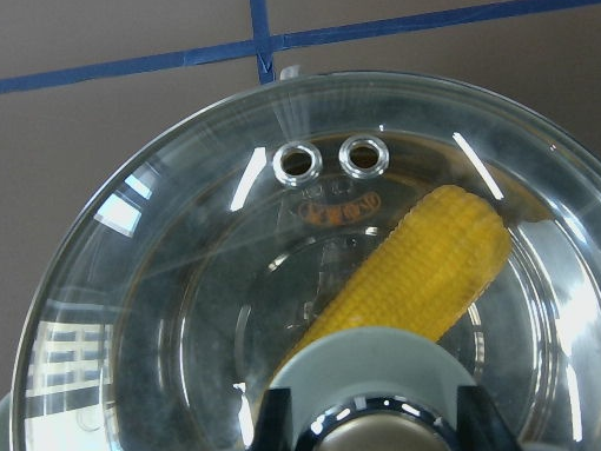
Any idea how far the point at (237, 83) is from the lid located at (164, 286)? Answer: 152 millimeters
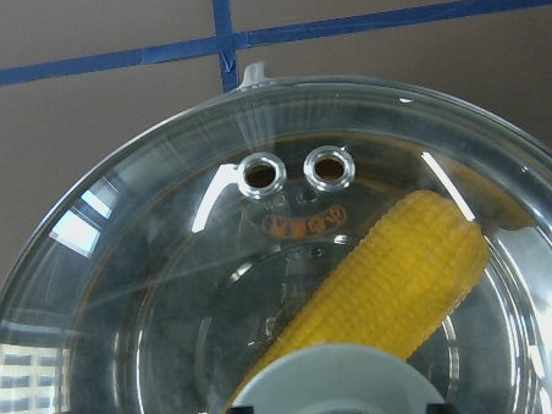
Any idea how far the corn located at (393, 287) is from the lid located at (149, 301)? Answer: 112 millimeters
